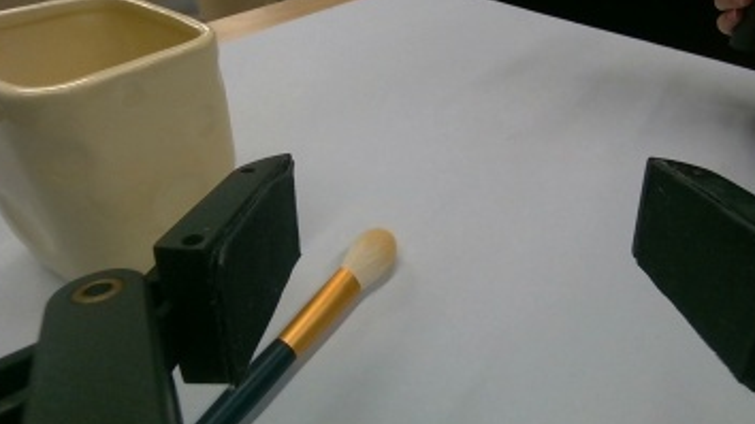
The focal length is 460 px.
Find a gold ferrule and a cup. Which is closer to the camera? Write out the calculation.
Gold ferrule: pixel (340, 290), depth ≈ 22.1 cm
Cup: pixel (101, 148), depth ≈ 16.3 cm
Depths: 16.3 < 22.1
Closer: cup
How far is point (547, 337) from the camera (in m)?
0.221
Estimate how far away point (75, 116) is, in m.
0.152
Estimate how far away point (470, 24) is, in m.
0.554
